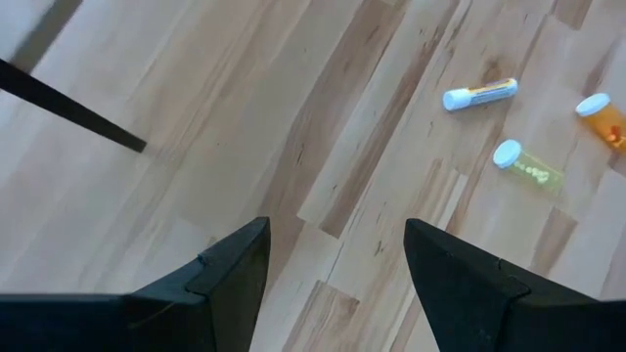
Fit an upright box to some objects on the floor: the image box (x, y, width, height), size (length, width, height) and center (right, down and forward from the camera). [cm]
yellow pill bottle: [493, 140, 70, 53]; [8.2, 2.7, 2.1]; [21.8, -0.8, 30.7] cm
white lip balm tube: [443, 78, 75, 33]; [7.3, 1.8, 1.7]; [16.4, -7.9, 31.0] cm

